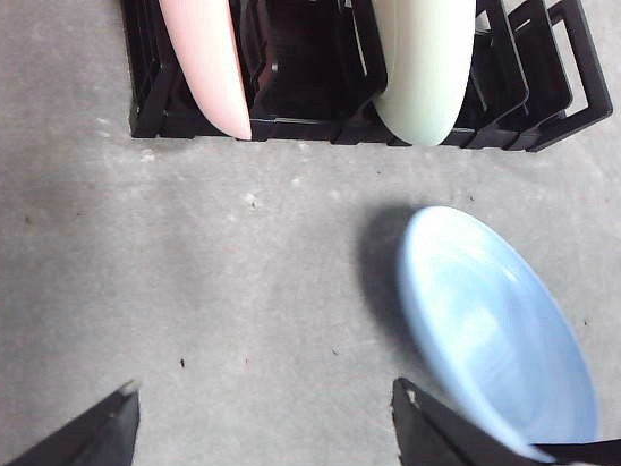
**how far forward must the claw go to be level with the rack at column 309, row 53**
Around 33.7 cm.

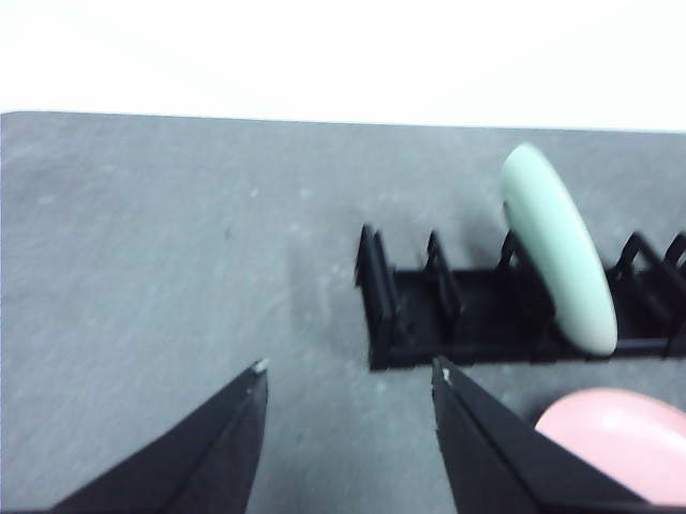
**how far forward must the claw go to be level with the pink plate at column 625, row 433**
Around 23.1 cm.

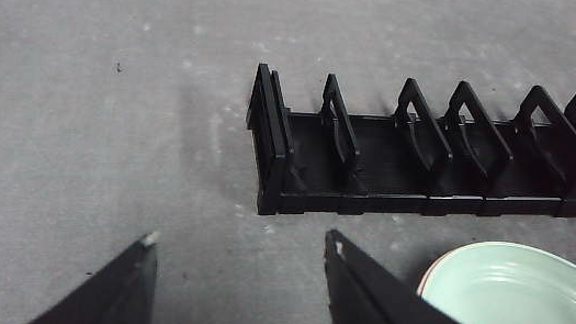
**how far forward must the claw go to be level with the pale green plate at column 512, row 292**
Around 24.1 cm.

